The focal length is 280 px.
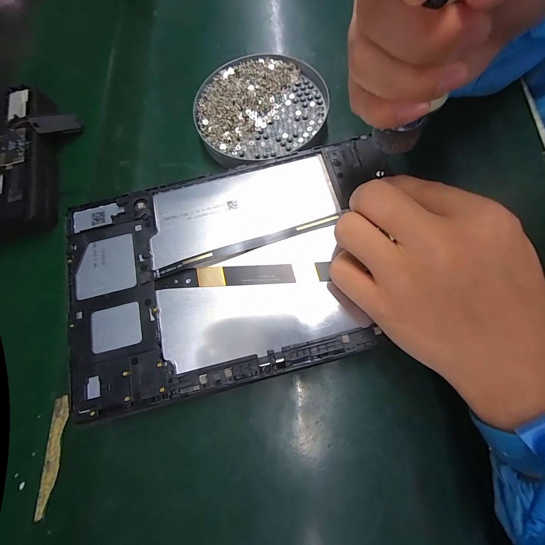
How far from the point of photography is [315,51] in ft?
0.90

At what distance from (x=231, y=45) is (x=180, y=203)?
0.20 meters

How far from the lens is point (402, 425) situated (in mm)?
180

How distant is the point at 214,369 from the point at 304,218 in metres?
0.12

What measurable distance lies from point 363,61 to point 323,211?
0.297 ft

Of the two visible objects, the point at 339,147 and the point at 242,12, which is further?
the point at 242,12

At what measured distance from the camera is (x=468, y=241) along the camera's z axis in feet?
0.39

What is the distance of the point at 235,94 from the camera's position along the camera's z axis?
24.0 cm

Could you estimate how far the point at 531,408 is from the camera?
11.6cm

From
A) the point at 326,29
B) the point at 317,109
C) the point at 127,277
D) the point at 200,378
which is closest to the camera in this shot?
the point at 200,378

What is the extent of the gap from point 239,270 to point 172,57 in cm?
25.4

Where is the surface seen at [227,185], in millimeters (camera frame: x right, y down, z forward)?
(-33, -65, 207)

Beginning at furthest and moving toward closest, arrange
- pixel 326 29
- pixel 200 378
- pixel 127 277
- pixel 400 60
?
pixel 326 29
pixel 127 277
pixel 200 378
pixel 400 60

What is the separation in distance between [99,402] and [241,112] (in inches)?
9.43

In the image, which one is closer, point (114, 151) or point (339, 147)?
point (339, 147)

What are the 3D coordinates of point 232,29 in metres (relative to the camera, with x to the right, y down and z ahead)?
(-0.042, -0.256, 0.291)

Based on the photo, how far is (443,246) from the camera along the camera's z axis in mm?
121

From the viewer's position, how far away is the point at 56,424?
18.7cm

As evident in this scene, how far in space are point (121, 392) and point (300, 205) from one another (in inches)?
6.57

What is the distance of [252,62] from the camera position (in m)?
0.25

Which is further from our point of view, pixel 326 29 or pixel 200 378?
pixel 326 29

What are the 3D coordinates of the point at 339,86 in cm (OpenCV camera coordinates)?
(6.3, -17.5, 26.0)

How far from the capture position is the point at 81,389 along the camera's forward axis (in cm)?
16.7
